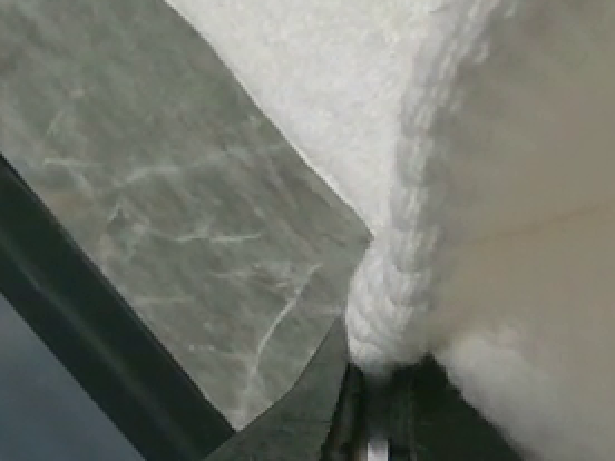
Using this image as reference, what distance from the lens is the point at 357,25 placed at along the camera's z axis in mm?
210

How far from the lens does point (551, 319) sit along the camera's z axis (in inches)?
5.10

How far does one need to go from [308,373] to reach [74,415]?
1.555ft

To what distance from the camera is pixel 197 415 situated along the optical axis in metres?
0.425

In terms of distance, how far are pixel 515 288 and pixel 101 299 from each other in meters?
0.325

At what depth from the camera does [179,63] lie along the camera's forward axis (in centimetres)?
27.9

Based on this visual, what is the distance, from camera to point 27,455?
2.338ft

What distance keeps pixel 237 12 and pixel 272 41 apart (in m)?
0.014

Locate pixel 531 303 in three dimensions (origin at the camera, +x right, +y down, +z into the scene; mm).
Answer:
(34, 11, 130)

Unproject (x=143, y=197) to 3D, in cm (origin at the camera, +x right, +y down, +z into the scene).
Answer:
(-6.1, -1.3, 34.5)

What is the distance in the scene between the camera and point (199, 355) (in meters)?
0.390

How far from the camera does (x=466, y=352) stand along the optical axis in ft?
0.418

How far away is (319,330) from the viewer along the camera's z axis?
1.004 ft

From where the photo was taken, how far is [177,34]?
27.1 cm

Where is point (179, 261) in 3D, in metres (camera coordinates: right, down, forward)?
(-0.049, 0.012, 0.353)

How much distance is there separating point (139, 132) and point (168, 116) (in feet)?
0.078
